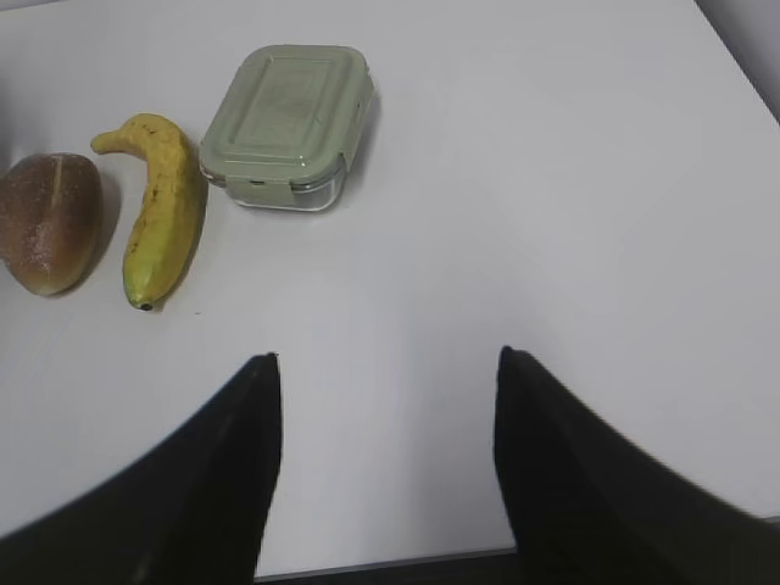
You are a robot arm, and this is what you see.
Question: What's the straight-line gap from fingertip to the small oval golden-brown bread roll? Give it in mm. Leave out the unit.
Answer: 368

